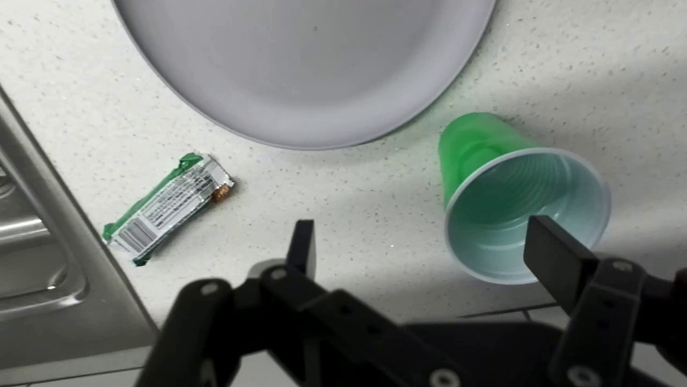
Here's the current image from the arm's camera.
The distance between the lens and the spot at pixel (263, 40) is eleven inches.
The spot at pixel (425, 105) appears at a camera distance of twelve inches.
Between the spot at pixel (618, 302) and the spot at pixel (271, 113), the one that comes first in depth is the spot at pixel (618, 302).
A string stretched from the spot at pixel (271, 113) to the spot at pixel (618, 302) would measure eleven inches.
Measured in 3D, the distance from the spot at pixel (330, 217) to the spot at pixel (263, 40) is six inches.
